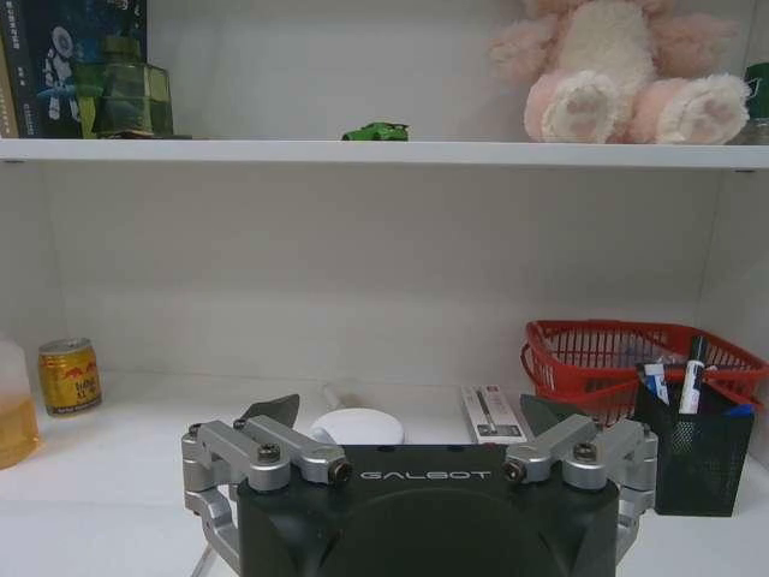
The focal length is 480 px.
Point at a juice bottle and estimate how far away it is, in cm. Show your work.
Location: (19, 439)
Endpoints: (19, 346), (19, 460)
Size in the image = 460 - 346 = 114 px
Real size ≈ 12.8 cm
Distance from the camera = focal length × real size / size in the image = 480 × 12.8 / 114 = 53.9 cm
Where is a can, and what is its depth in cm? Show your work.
Location: (70, 384)
Endpoints: (62, 339), (76, 412)
Size in the image = √((76 - 62)² + (412 - 339)²) = 74 px
Real size ≈ 9.9 cm
Distance from the camera = focal length × real size / size in the image = 480 × 9.9 / 74 = 64.2 cm
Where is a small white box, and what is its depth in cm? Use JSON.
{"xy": [495, 423], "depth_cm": 58.1}
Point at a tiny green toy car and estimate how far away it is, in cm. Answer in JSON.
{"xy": [377, 131], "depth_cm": 49.2}
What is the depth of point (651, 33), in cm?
49.9
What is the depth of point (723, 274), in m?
0.62
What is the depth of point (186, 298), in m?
0.73
